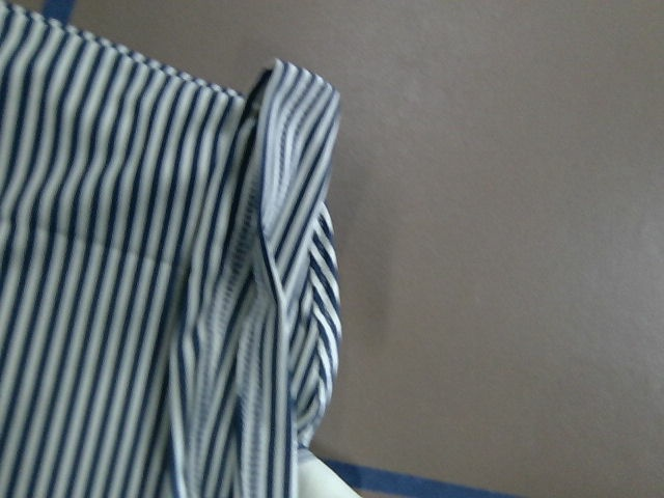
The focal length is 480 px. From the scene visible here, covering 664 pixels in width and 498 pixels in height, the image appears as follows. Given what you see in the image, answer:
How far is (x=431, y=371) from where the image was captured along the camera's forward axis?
0.217 meters

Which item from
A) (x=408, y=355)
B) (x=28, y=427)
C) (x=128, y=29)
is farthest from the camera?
(x=408, y=355)

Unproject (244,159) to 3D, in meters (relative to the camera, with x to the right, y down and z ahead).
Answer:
(-0.036, -0.035, 0.191)

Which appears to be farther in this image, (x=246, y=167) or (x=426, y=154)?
(x=426, y=154)

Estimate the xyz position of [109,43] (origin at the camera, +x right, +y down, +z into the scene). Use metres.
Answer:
(-0.086, -0.078, 0.183)

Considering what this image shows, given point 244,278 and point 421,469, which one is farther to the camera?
point 421,469

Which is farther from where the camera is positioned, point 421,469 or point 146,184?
point 421,469

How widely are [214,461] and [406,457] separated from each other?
3.30 inches

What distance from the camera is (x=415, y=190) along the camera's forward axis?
218mm

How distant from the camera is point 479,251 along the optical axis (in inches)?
8.93

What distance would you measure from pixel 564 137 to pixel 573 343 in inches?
4.12

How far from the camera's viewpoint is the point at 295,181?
198mm

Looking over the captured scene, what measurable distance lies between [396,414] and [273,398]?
5.9 centimetres

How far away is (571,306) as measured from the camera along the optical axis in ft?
0.791

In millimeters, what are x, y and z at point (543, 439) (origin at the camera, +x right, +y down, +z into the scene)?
(102, 93, 233)

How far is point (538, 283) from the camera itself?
0.236 metres

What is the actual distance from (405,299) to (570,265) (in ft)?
0.304

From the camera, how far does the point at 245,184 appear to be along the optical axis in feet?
0.623

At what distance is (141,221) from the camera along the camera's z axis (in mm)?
180

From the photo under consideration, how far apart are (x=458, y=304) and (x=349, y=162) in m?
0.082

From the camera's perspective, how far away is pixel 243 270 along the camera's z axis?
18.7 centimetres

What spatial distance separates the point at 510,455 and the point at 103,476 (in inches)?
6.95

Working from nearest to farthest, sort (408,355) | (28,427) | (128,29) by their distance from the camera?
1. (28,427)
2. (128,29)
3. (408,355)
